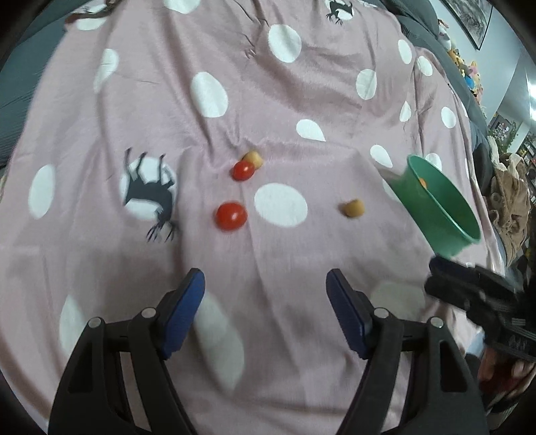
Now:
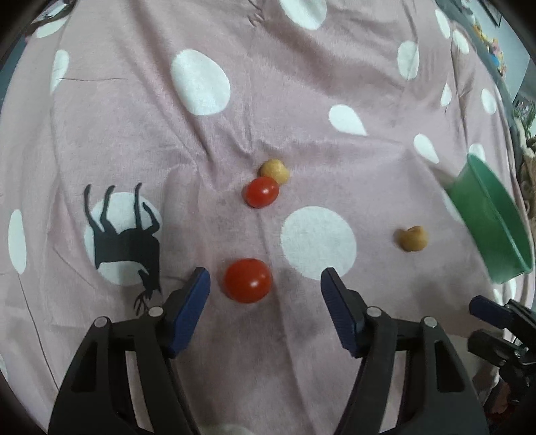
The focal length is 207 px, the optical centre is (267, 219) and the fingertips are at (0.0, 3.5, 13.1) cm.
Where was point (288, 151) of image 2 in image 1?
[263, 147]
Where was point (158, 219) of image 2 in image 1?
[174, 179]
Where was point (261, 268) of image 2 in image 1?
[239, 209]
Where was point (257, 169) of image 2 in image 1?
[241, 157]
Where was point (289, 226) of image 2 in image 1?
[260, 192]
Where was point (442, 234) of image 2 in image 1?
[379, 207]
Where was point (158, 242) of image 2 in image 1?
[171, 194]
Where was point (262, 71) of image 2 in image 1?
[250, 91]
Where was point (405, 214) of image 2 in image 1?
[348, 192]
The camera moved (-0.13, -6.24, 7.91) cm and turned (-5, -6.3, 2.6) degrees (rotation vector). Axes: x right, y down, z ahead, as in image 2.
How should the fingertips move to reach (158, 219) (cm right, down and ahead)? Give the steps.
Match in image 1: (174, 179)
Lens distortion: too large to triangulate
Estimated depth ≈ 14.4 cm
Right of the camera ≈ -8.4 cm
Down from the camera ≈ 0.0 cm
Offset = (right, down, depth) − fingertips = (-8.4, 0.0, 14.4) − (0.0, 3.5, 13.1) = (-8.4, -3.5, 1.3) cm
Between the fingers? no
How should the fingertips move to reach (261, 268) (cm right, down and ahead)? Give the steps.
Match in image 1: (239, 209)
Lens distortion: small
With the camera's turn undone = (239, 209) rotated by (5, 6.3, -2.6) degrees = (261, 192)
Disparity in y = 192 − 268 = -76 px
Pixels from centre = 192 − 219 = -27 px
Depth = (focal length × move down − pixels from centre × move ahead) ÷ disparity = (207 × (-6.24) − (-27) × 7.91) ÷ (-76) = (-1291.68 − (-213.57)) ÷ (-76) = -1078.11 ÷ (-76) = 14.2 cm
Right of the camera = (x − centre x) × depth ÷ focal length = (261 − 267) × 14.2 ÷ 207 = -0.4 cm
Down from the camera = (y − centre y) × depth ÷ focal length = (268 − 219) × 14.2 ÷ 207 = 3.4 cm
Offset = (right, down, depth) − fingertips = (-0.4, 3.4, 14.2) − (0.0, 3.5, 13.1) = (-0.4, -0.1, 1.1) cm
Between the fingers? maybe
